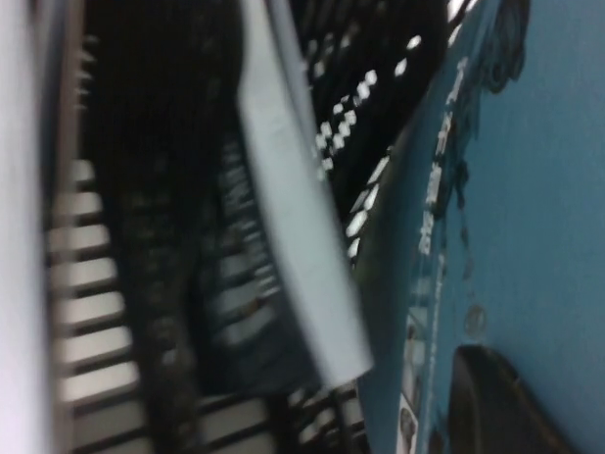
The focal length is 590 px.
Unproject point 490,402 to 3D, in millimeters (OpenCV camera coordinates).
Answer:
(27, 25, 86)

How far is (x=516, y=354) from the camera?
10.0cm

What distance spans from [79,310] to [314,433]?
0.181 meters

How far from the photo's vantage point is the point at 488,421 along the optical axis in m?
0.081

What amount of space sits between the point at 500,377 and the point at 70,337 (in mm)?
363

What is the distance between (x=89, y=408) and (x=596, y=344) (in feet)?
1.205

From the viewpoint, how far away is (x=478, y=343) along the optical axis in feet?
0.383

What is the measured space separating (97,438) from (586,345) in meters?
0.361

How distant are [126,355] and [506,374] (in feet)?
1.130

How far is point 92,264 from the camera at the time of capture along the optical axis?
0.415m

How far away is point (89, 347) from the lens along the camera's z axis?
0.402 meters

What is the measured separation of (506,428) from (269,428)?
0.341 m

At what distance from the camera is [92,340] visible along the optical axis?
15.89 inches

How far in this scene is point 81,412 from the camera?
384 mm

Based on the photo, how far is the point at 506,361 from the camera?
0.330ft

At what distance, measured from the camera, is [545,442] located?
75mm

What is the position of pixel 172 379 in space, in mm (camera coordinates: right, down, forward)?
(-81, 96, 370)

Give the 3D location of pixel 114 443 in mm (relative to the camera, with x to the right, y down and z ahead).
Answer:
(-121, 139, 380)
